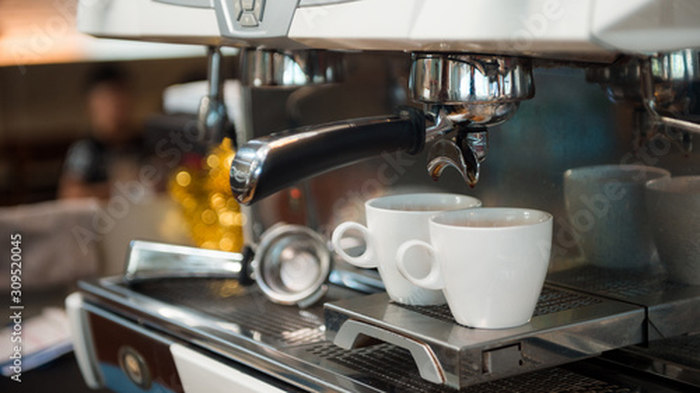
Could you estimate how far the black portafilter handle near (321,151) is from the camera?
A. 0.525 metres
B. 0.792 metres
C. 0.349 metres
B
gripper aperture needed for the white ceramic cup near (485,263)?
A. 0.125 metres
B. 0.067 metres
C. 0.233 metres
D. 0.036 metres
B
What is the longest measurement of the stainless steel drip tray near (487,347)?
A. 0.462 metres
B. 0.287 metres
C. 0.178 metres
C
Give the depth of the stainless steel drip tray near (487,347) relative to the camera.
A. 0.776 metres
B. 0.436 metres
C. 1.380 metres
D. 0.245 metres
A
